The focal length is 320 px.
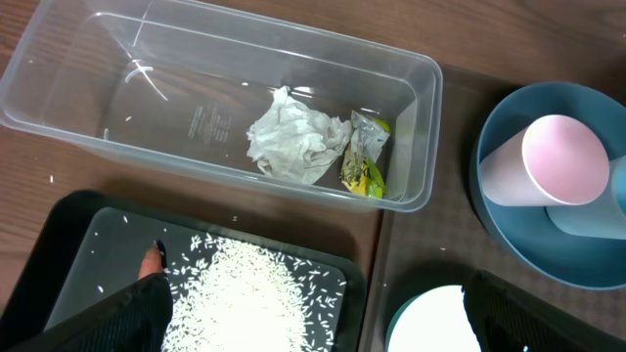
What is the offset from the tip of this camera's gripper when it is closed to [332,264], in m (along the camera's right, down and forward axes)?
(0.017, 0.050, 0.206)

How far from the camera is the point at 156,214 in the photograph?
293 mm

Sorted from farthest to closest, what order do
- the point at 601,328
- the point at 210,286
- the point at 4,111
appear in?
1. the point at 601,328
2. the point at 210,286
3. the point at 4,111

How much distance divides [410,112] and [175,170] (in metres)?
0.233

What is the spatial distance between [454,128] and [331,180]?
0.501ft

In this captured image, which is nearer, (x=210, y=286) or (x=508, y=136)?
(x=210, y=286)

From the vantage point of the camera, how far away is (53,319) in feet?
0.900

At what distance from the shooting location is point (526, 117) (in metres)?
0.351

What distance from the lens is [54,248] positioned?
267 mm

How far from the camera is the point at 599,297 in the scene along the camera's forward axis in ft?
1.059

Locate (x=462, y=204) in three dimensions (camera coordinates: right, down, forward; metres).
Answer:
(0.155, 0.030, 0.334)

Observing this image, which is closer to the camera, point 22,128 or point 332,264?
point 22,128

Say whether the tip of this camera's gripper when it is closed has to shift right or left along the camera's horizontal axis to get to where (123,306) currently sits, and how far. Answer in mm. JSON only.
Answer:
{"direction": "left", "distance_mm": 44}

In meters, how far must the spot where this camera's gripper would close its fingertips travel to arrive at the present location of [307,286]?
0.216

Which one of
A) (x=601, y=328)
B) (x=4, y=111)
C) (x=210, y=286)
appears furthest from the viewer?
(x=601, y=328)

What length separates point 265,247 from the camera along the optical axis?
0.997 feet

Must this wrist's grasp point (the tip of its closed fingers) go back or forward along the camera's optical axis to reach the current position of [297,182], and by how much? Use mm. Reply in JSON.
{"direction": "forward", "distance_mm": 133}

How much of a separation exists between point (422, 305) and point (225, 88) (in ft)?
0.961

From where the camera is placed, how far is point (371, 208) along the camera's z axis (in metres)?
0.320

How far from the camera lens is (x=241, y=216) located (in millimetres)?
313

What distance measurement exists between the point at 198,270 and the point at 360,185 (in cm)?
17.2

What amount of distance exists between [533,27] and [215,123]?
41.3 cm

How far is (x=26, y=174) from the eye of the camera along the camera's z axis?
0.997ft

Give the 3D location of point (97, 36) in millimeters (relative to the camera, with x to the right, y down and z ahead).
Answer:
(-199, -128, 286)

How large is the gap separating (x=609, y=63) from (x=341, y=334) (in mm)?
468

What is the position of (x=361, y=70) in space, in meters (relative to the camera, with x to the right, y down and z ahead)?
(0.042, -0.096, 0.289)
